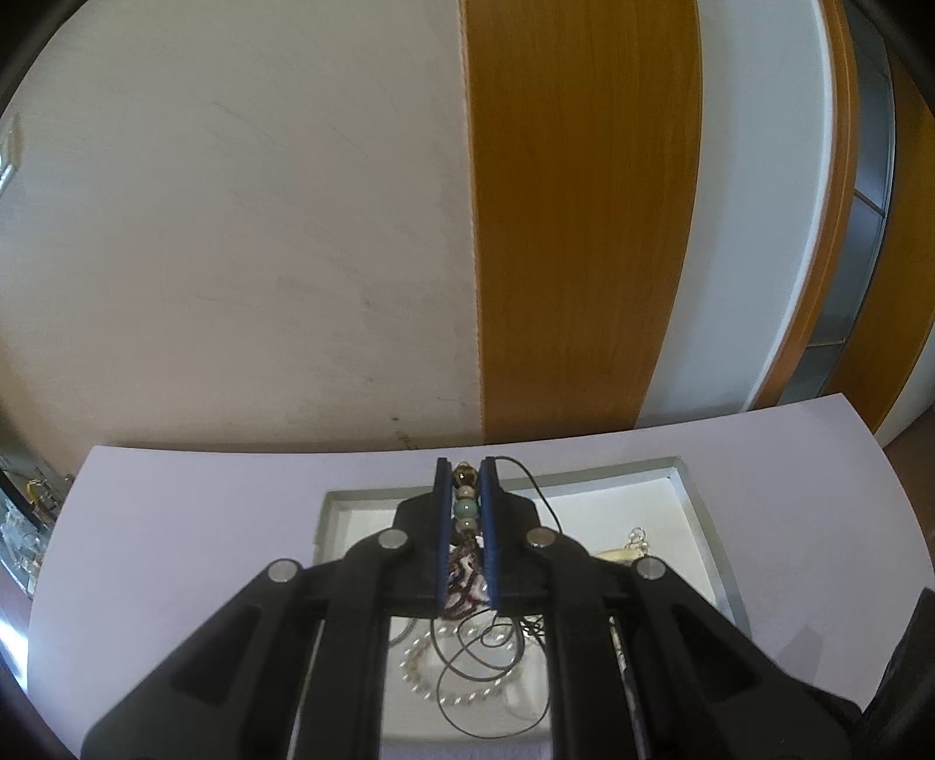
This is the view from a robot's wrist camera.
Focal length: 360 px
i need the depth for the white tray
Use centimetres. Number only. 27.0
